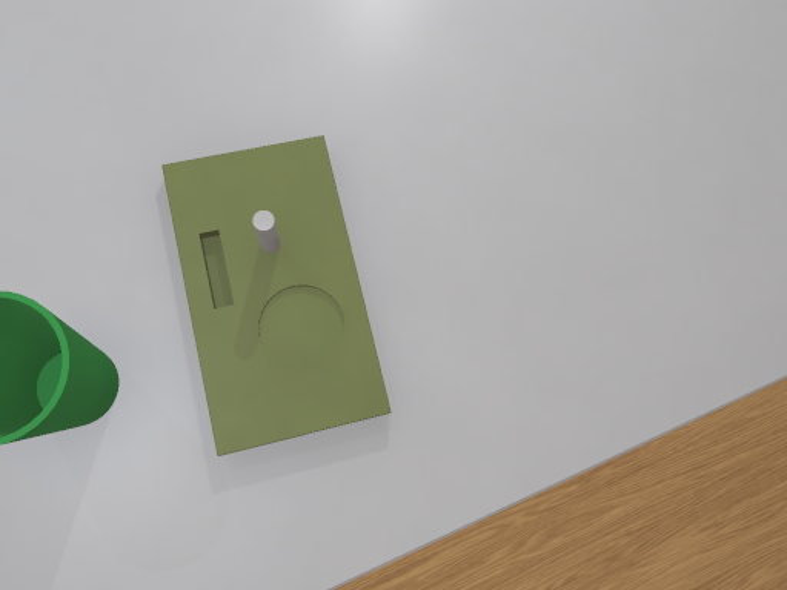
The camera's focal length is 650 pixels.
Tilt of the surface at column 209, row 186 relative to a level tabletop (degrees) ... 0
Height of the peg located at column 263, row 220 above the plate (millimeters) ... 44
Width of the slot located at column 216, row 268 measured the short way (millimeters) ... 12
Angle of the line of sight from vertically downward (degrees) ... 14
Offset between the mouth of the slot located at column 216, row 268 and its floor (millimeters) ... 10
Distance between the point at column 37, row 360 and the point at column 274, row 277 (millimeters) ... 142
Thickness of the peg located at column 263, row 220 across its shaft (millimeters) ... 12
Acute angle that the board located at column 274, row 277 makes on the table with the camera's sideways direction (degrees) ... 76
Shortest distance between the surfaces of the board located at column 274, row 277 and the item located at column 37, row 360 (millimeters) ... 48
